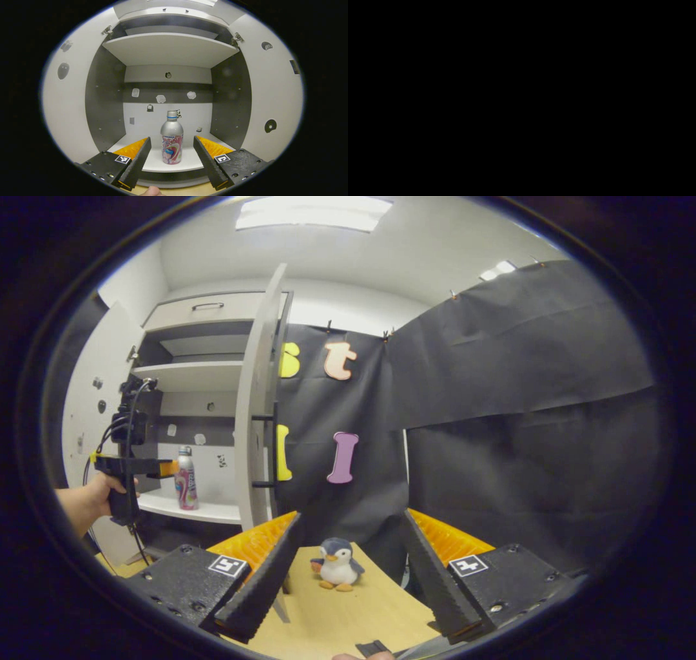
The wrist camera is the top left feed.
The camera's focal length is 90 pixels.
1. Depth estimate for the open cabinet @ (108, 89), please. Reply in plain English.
That's 25.4 centimeters.
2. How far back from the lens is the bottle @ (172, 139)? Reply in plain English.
Its depth is about 18.5 centimeters.
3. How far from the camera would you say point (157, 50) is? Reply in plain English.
Close to 27.2 centimeters.
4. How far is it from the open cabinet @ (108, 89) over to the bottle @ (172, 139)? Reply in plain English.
Somewhere around 28.7 centimeters.
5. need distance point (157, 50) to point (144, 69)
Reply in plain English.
My estimate is 15.6 centimeters.
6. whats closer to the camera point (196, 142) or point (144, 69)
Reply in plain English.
Should be point (196, 142).
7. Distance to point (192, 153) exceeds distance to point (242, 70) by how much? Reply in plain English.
It's 4.0 centimeters farther away.
